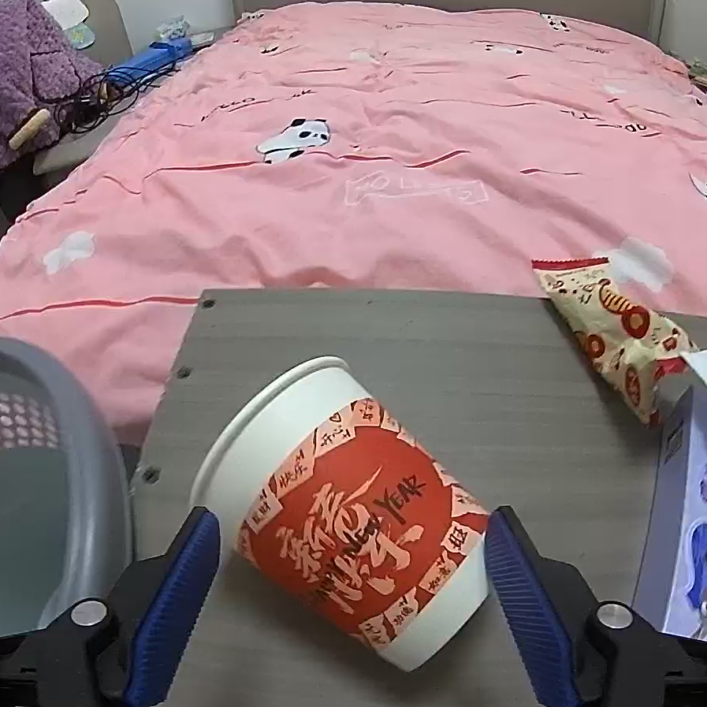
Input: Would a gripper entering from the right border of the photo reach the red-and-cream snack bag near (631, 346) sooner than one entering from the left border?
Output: yes
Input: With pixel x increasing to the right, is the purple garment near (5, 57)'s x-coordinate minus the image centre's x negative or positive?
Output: negative
